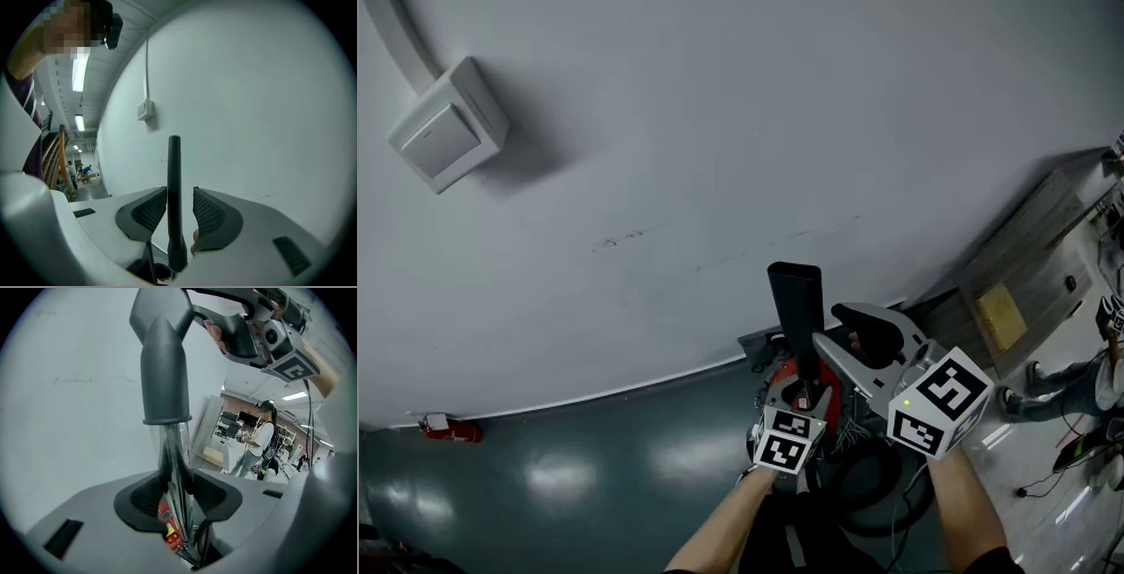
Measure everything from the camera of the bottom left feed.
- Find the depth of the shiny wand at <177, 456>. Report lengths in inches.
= 3.3
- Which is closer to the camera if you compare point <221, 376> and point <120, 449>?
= point <120, 449>
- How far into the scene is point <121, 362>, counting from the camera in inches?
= 6.2
